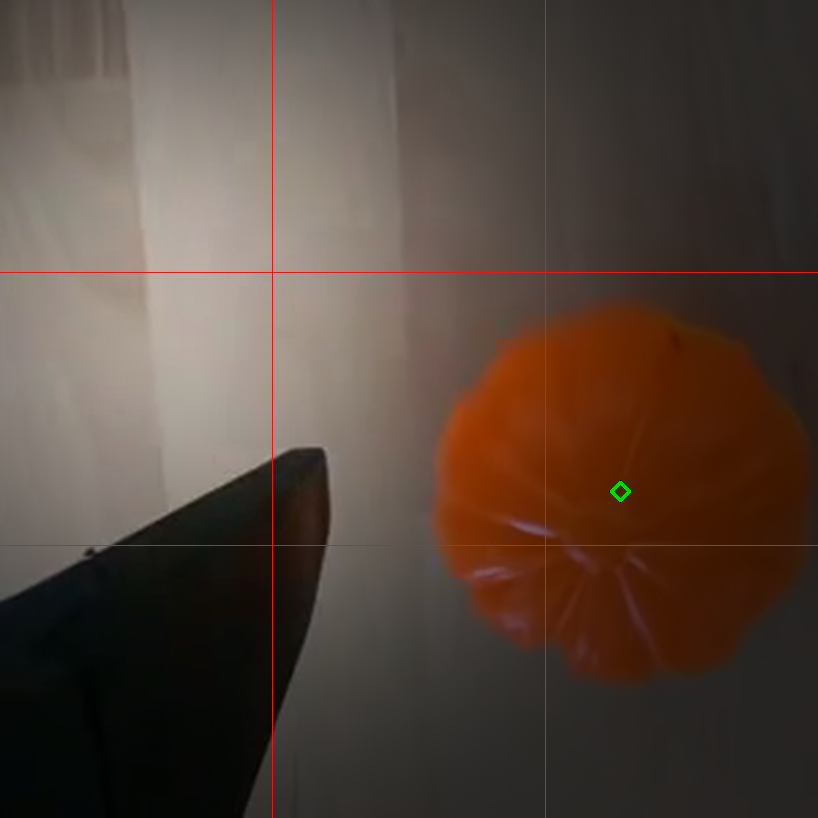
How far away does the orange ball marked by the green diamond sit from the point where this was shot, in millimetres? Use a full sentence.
The depth of the orange ball marked by the green diamond is 108 millimeters.

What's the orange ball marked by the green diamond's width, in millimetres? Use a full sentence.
From the image, the width of the orange ball marked by the green diamond is estimated at 48 millimeters.

